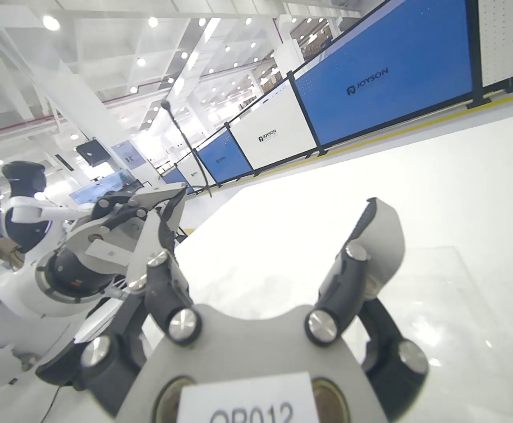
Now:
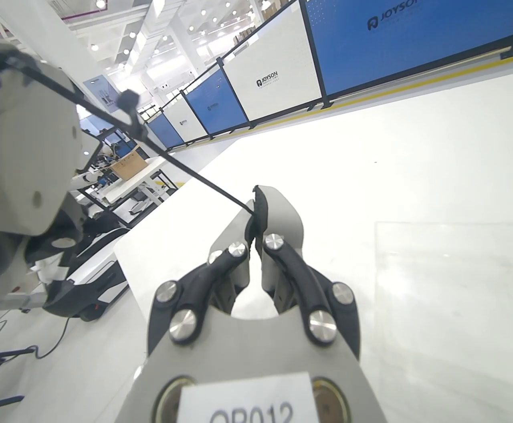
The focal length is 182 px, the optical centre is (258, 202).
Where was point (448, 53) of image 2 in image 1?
[421, 106]
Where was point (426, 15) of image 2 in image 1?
[394, 81]
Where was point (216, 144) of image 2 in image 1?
[224, 192]
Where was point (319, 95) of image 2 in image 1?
[314, 145]
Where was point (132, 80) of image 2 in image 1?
[152, 142]
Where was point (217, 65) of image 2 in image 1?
[225, 127]
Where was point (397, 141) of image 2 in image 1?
[369, 187]
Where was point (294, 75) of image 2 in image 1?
[290, 131]
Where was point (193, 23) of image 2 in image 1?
[205, 97]
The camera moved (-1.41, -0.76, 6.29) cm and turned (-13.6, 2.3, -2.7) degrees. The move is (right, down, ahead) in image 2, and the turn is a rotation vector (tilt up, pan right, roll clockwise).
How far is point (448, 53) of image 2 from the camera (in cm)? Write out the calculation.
In image 1: (421, 106)
Lens distortion: small
Corrected for the turn = (421, 106) rotated by (13.6, -2.3, 2.7) degrees = (440, 56)
Shift in x = 440 - 448 = -8 px, too small to triangulate
Estimated depth ≈ 143.0 cm
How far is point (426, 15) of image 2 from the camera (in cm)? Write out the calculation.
In image 1: (394, 81)
Lens distortion: small
Corrected for the turn = (394, 81) rotated by (13.6, -2.3, 2.7) degrees = (418, 20)
Shift in x = 418 - 426 = -8 px, too small to triangulate
Estimated depth ≈ 134.3 cm
